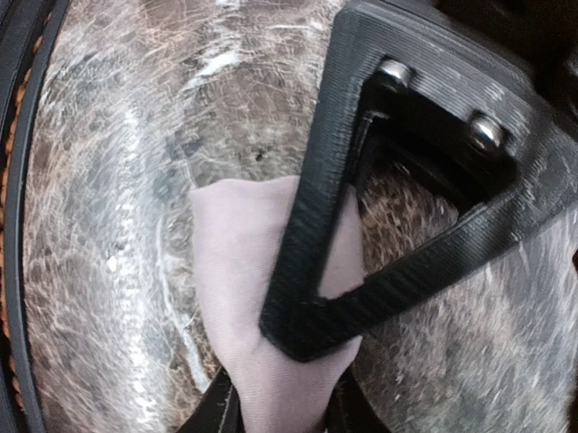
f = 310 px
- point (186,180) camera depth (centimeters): 11
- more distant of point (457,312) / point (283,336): point (457,312)
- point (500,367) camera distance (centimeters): 12
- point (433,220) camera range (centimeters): 12
